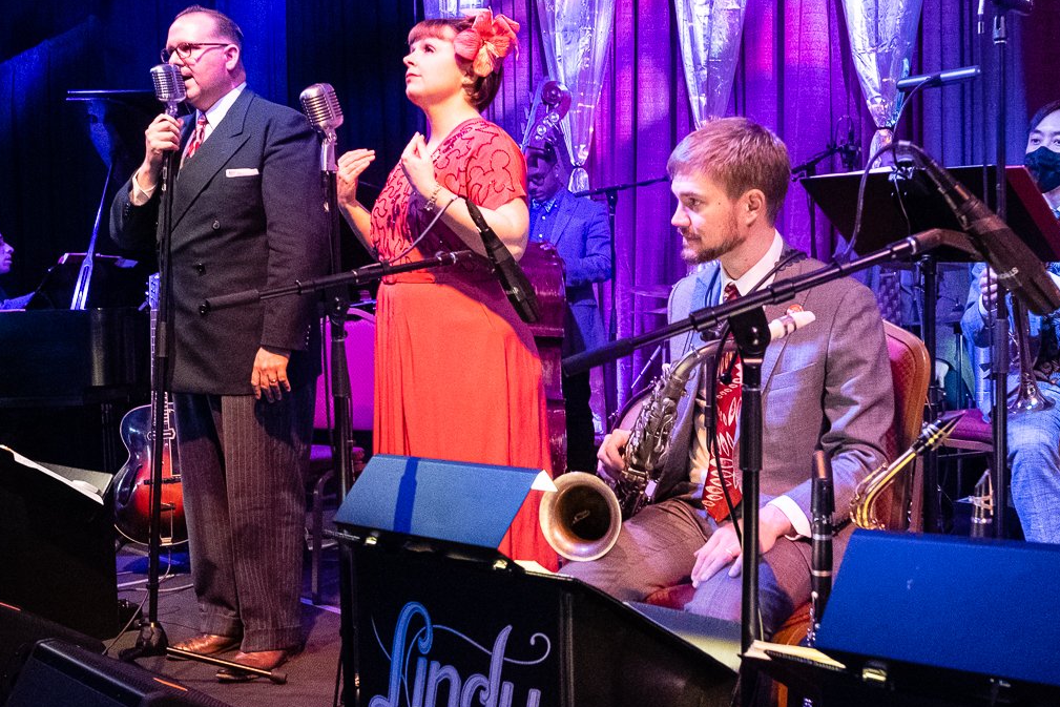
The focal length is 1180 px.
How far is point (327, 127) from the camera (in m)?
3.002
